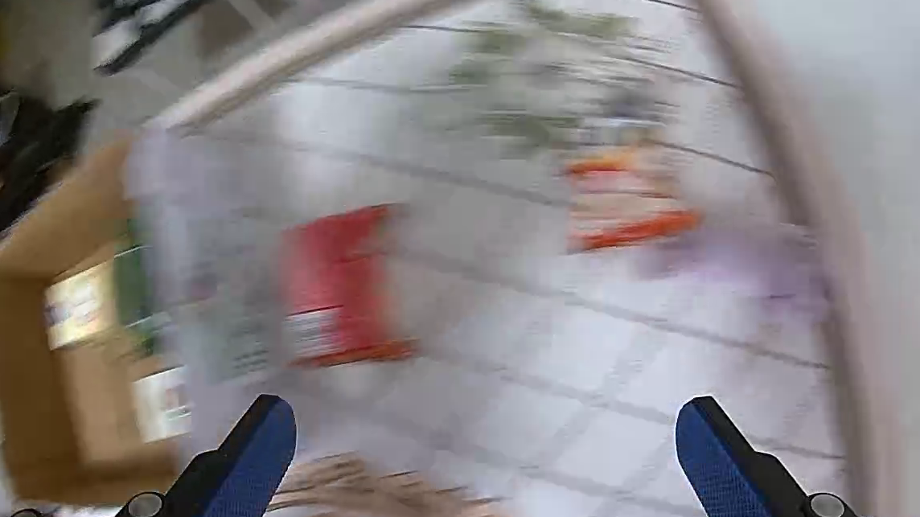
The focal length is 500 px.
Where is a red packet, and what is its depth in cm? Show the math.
Position in the image: (333, 263)
Edge pixels: (334, 215), (353, 361)
Apparent span = √((353 − 334)² + (361 − 215)²) = 147 px
Real span ≈ 10.0 cm
Distance = focal length × real span ÷ apparent span = 500 × 10.0 ÷ 147 = 34.0 cm
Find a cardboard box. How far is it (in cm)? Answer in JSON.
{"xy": [74, 445], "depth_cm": 38.7}
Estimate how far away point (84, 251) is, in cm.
40.8
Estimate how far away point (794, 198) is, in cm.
29.0
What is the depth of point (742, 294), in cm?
29.3
